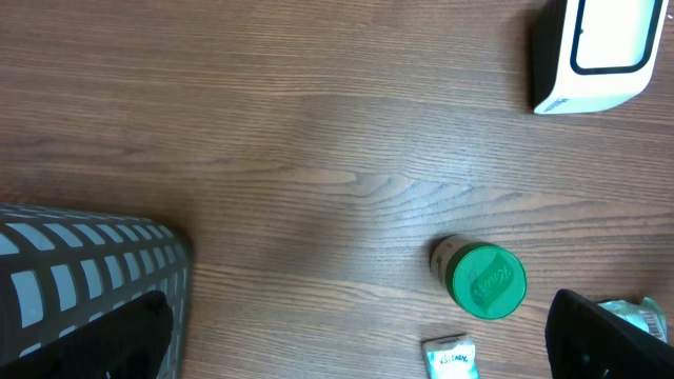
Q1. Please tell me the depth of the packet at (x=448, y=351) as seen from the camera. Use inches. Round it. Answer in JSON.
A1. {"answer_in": 14}

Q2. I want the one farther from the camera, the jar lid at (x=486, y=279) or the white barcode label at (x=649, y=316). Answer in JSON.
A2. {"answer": "white barcode label"}

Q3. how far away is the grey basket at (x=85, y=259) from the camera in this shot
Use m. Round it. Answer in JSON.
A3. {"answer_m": 0.20}

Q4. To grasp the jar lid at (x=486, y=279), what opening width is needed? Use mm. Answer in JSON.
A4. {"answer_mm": 64}

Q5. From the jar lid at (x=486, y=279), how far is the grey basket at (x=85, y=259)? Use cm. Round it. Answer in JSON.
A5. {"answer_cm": 30}

